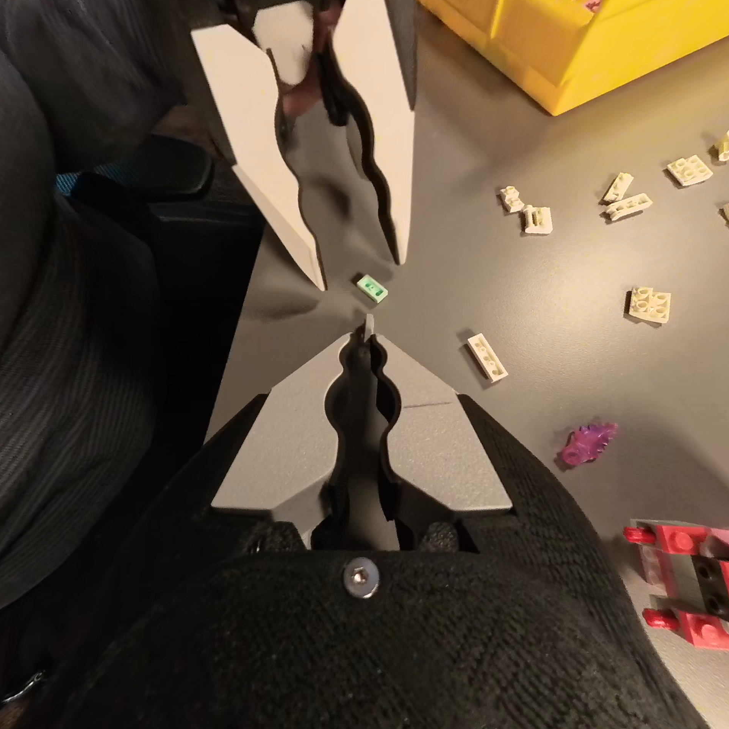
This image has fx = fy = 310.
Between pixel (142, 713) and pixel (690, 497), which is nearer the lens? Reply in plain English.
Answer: Pixel (142, 713) is closest.
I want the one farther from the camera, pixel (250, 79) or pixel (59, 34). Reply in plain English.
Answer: It would be pixel (59, 34).
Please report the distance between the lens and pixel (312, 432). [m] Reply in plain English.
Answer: Around 0.083 m.
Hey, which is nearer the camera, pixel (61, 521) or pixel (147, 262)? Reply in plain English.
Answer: pixel (61, 521)
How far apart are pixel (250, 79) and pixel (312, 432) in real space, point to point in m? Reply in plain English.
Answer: Around 0.134 m.
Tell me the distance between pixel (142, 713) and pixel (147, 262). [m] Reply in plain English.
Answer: It's about 0.291 m.
